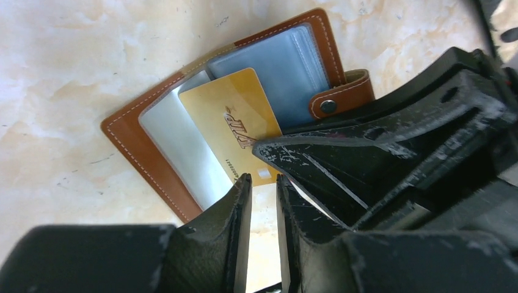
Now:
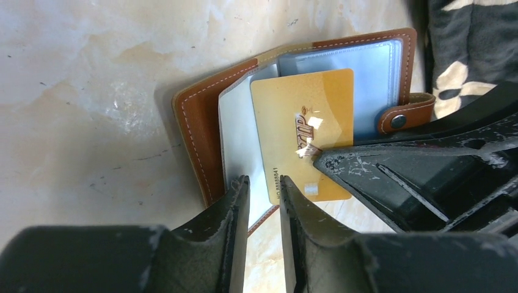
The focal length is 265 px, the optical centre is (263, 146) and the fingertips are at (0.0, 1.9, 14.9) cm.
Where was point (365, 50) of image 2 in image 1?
[271, 43]
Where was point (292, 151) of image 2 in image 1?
[234, 143]
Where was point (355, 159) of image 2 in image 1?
[281, 147]
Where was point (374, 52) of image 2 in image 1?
[278, 44]
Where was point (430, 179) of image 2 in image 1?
[352, 166]
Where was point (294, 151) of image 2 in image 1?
[235, 143]
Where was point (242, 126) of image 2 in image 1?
[182, 130]
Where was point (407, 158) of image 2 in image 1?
[325, 146]
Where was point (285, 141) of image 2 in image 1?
[225, 136]
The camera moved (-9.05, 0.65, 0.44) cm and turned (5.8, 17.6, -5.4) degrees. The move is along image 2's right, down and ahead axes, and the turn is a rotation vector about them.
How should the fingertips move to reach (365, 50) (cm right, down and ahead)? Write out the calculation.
Match in image 1: (271, 43)
Lens distortion: small
Without the rotation = (271, 43) rotated by (-5.8, -17.6, 5.4) degrees = (197, 67)
Parallax in x = 197 - 365 = -168 px
Pixels from centre = 197 - 263 = -66 px
Depth = (focal length * move right - pixels from centre * move ahead) / parallax = (265 * (-9.05) - (-66) * 0.44) / (-168) = (-2398.25 - (-29.04)) / (-168) = -2369.21 / (-168) = 14.1 cm
Right of the camera = (x - centre x) * depth / focal length = (365 - 263) * 14.1 / 265 = 5.4 cm
Down from the camera = (y - centre y) * depth / focal length = (50 - 146) * 14.1 / 265 = -5.1 cm
From the fingertips = (right, down, depth) - fingertips = (5.4, -5.1, 14.1) - (0.0, 1.9, 14.9) = (5.4, -7.0, -0.8) cm
Between the fingers? no
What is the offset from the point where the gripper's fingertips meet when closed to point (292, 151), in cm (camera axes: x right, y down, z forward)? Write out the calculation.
Match in image 1: (234, 143)
Lens distortion: small
Without the rotation = (234, 143) rotated by (-5.8, -17.6, 5.4) degrees = (145, 164)
Parallax in x = 145 - 292 = -147 px
Pixels from centre = 145 - 263 = -118 px
Depth = (focal length * move right - pixels from centre * move ahead) / parallax = (265 * (-9.05) - (-118) * 0.44) / (-147) = (-2398.25 - (-51.92)) / (-147) = -2346.33 / (-147) = 16.0 cm
Right of the camera = (x - centre x) * depth / focal length = (292 - 263) * 16.0 / 265 = 1.8 cm
Down from the camera = (y - centre y) * depth / focal length = (151 - 146) * 16.0 / 265 = 0.3 cm
From the fingertips = (right, down, depth) - fingertips = (1.8, 0.3, 16.0) - (0.0, 1.9, 14.9) = (1.8, -1.6, 1.1) cm
Between the fingers? no
